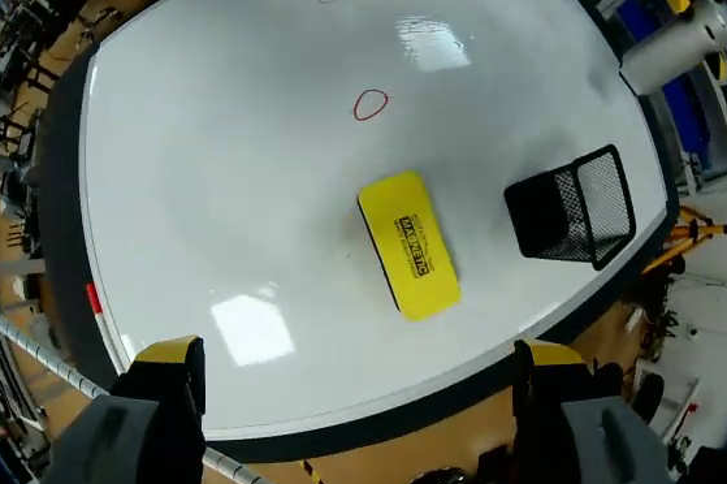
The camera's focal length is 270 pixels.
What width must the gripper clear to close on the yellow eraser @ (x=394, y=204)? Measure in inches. 1.9in
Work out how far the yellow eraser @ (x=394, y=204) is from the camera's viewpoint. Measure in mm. 200mm
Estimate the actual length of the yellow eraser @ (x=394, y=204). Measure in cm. 10.8cm
